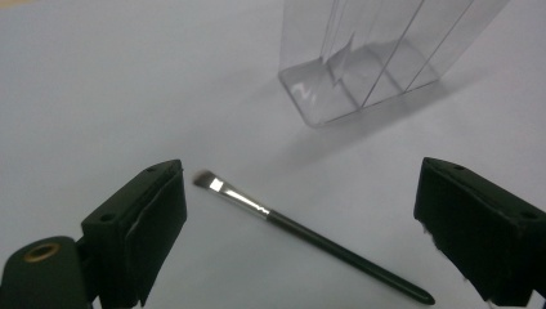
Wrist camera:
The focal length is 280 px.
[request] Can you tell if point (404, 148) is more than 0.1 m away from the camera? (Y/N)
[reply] Y.
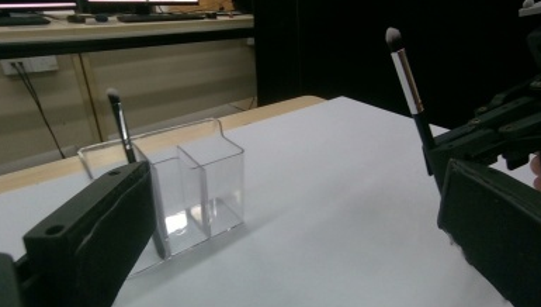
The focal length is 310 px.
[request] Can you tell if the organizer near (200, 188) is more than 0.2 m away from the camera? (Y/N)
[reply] Y.
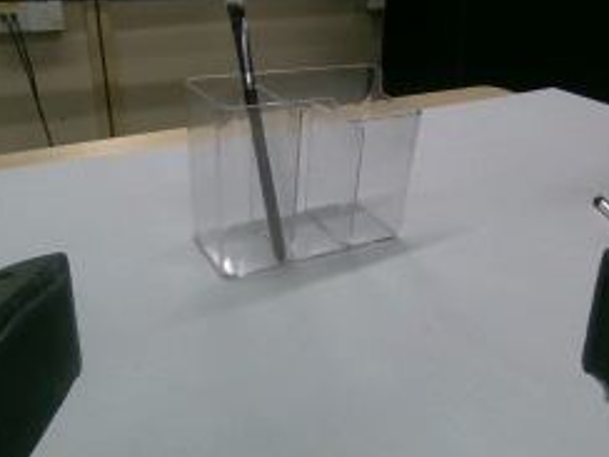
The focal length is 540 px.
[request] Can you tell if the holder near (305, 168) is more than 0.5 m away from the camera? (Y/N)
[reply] N.
